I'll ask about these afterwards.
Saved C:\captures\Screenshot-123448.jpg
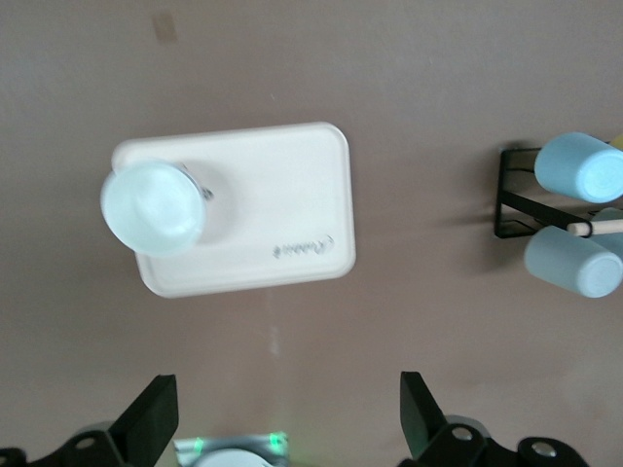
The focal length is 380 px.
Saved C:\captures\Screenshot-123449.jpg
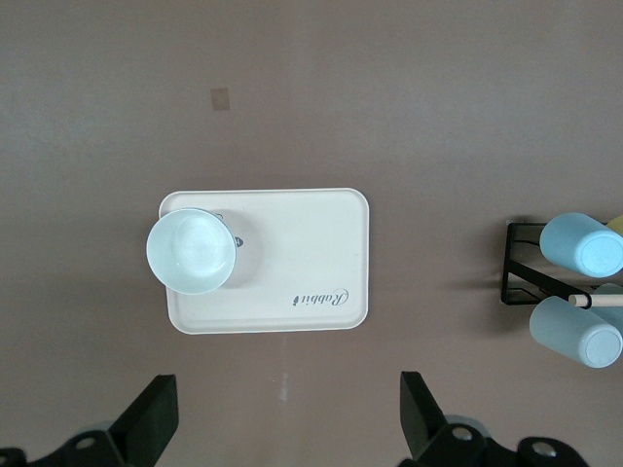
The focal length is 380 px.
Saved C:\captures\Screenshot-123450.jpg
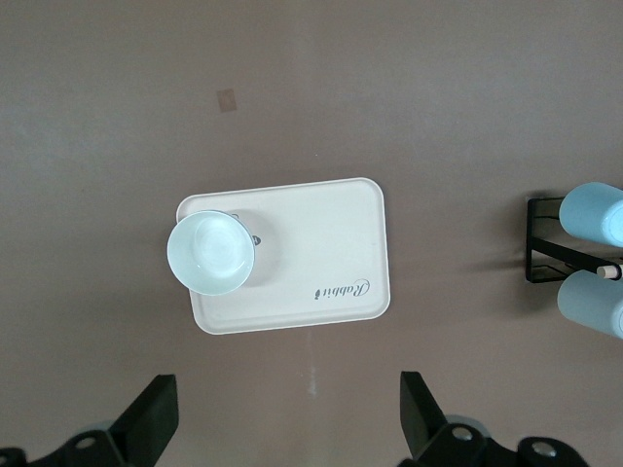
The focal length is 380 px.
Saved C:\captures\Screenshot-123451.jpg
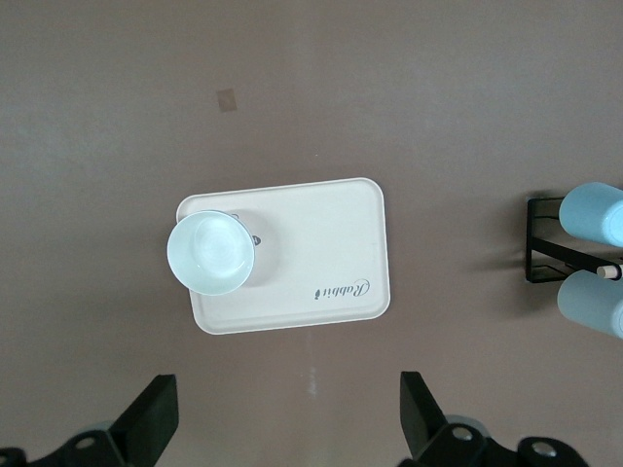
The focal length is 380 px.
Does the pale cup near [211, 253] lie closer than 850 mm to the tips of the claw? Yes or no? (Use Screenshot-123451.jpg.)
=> yes
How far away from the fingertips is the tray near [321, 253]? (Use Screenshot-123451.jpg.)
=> roughly 415 mm
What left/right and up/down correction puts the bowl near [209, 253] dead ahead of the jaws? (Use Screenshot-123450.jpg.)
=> left 144 mm, up 5 mm
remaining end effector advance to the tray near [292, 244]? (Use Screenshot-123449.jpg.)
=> roughly 410 mm
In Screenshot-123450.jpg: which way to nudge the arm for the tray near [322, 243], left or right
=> right
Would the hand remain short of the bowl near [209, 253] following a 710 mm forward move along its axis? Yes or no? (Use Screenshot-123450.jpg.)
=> no
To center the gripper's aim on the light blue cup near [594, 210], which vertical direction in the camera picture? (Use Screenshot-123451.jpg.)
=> up
